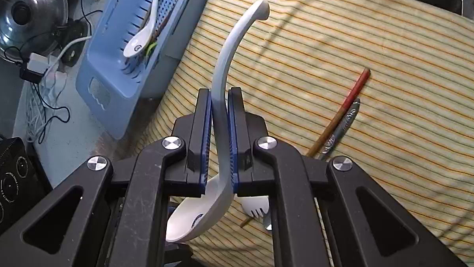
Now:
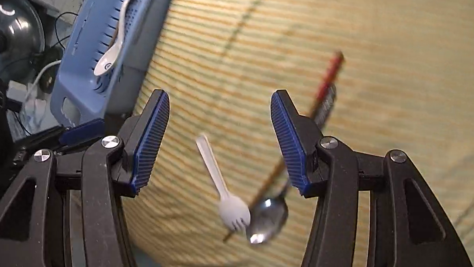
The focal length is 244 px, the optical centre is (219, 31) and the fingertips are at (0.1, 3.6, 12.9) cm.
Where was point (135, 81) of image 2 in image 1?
[168, 68]
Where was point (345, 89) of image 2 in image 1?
[368, 103]
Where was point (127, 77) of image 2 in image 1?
[162, 64]
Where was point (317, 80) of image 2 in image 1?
[345, 91]
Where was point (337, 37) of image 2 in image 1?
[367, 53]
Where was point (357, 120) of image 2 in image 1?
[375, 132]
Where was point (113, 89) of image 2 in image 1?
[148, 76]
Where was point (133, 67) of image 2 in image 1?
[168, 56]
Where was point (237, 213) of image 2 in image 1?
[256, 202]
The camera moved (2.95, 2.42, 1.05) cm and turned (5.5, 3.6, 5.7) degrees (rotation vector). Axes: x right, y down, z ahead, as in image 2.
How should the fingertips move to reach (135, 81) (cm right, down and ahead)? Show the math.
In image 1: (168, 68)
Lens distortion: too large to triangulate
Depth by eye ≈ 31.5 cm
Right of the camera ≈ -11.5 cm
Down from the camera ≈ 6.8 cm
Offset = (right, down, depth) − fingertips = (-11.5, 6.8, 31.5) − (0.1, 3.6, 12.9) = (-11.6, 3.2, 18.6) cm
Between the fingers? no
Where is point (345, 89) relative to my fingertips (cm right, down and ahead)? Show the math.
In image 1: (368, 103)
Lens distortion: too large to triangulate
Depth by eye ≈ 19.4 cm
Right of the camera ≈ 11.3 cm
Down from the camera ≈ 5.2 cm
Offset = (right, down, depth) − fingertips = (11.3, 5.2, 19.4) − (0.1, 3.6, 12.9) = (11.2, 1.6, 6.5) cm
Between the fingers? no
